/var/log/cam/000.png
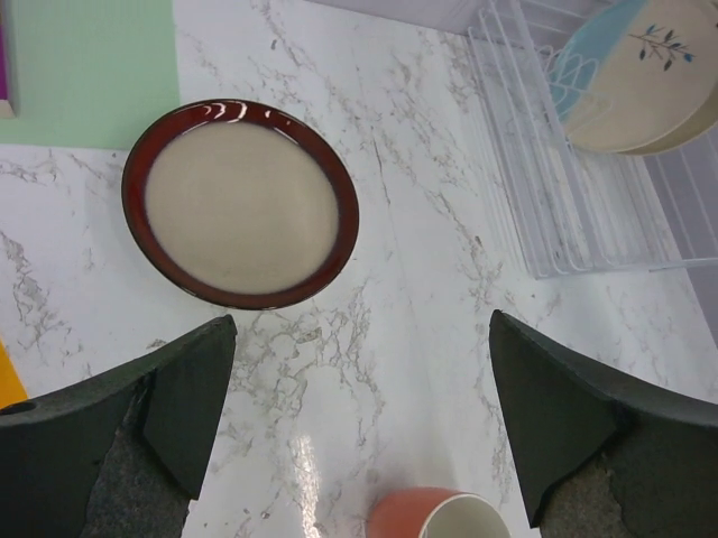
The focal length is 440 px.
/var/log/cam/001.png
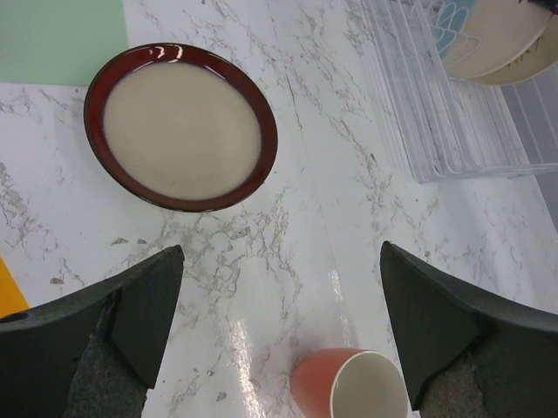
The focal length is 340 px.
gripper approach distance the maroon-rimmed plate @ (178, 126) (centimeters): 23
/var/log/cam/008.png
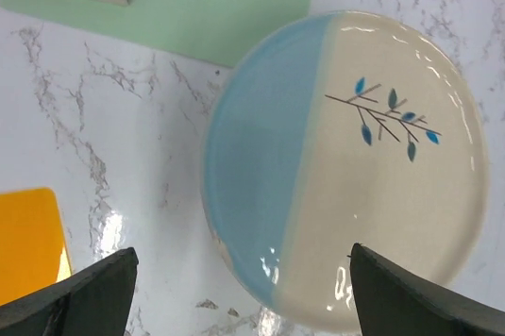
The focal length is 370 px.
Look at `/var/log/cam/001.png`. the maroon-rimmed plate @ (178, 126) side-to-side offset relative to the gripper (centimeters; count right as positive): -11
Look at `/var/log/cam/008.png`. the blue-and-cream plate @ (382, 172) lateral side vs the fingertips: right
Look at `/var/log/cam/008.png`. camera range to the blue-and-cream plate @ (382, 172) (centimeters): 25
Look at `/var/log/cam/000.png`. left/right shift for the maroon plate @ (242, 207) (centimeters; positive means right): -11
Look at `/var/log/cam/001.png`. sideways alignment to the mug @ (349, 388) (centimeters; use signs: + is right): 7
